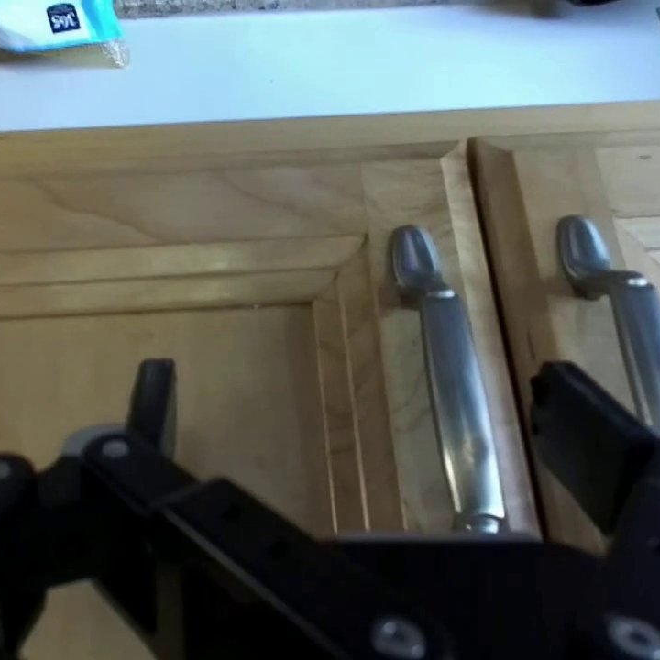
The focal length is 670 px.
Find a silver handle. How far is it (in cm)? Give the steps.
Pixel: (450, 354)
Endpoints: (429, 384), (481, 371)
Span in the image = sqrt((481 - 429)**2 + (384 - 371)**2) = 54 px
True span ~ 1.4 cm
Distance from the camera = focal length * true span / span in the image = 670 * 1.4 / 54 = 17.4 cm
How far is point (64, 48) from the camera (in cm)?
67.2
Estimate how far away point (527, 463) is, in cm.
19.0
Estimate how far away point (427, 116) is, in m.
0.261
